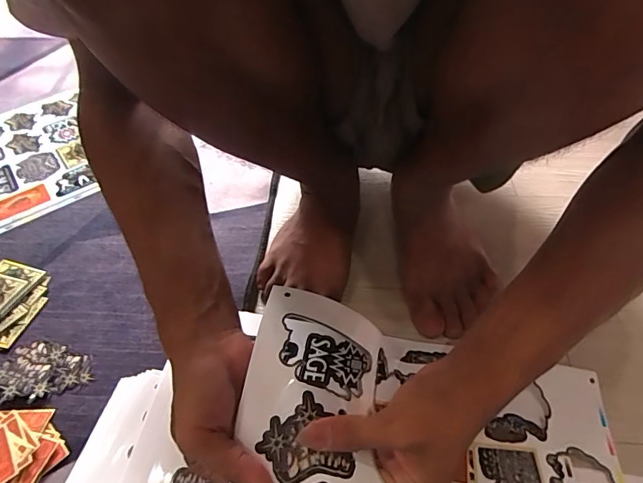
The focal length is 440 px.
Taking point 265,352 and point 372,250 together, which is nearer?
point 265,352

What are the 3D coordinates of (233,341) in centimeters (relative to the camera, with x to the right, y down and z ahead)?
(-6.4, 7.4, 31.6)

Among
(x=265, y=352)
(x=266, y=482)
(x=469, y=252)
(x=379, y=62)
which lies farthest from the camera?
(x=469, y=252)

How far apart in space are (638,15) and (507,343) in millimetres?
189

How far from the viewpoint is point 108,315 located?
462 mm

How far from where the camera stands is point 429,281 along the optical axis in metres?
0.44

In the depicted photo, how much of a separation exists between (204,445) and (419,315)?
9.66 inches

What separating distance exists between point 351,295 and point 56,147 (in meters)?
0.54

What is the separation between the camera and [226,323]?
32.3cm

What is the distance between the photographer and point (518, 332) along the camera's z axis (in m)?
0.28

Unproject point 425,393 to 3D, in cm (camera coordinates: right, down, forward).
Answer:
(6.6, 9.7, 27.2)

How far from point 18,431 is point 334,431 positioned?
0.29 m

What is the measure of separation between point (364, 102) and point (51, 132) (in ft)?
1.85

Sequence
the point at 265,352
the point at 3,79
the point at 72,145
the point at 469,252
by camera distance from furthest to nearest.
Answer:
1. the point at 3,79
2. the point at 72,145
3. the point at 469,252
4. the point at 265,352

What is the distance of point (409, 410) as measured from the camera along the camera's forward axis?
0.860 feet

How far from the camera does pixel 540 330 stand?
280mm

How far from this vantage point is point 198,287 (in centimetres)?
32.7

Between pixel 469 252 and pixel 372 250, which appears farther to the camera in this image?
pixel 372 250

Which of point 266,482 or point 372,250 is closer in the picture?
point 266,482

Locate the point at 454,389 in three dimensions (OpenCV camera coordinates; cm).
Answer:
(8.3, 9.4, 27.1)

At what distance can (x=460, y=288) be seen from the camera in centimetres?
44.0

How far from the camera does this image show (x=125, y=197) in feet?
1.14

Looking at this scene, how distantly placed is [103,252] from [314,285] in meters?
0.26
